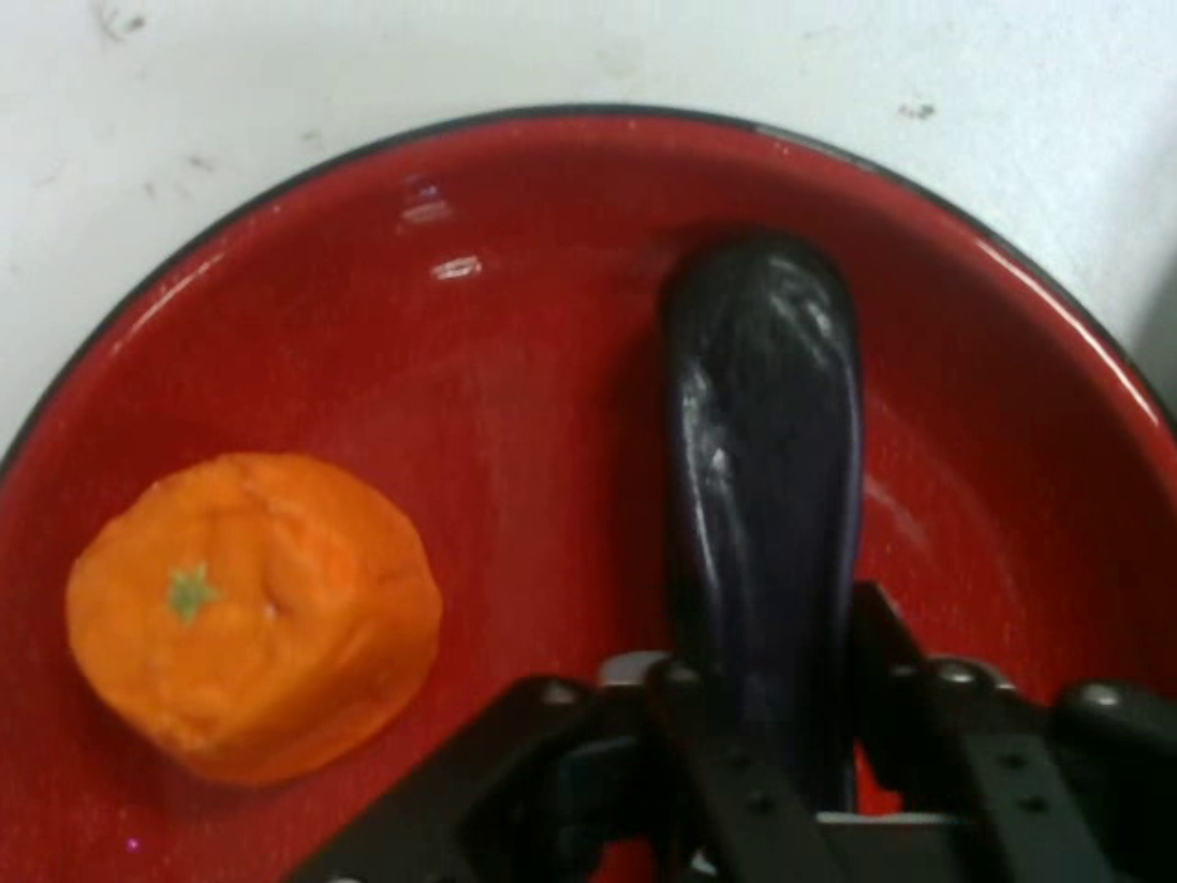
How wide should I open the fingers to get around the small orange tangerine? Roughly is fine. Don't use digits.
Six centimetres
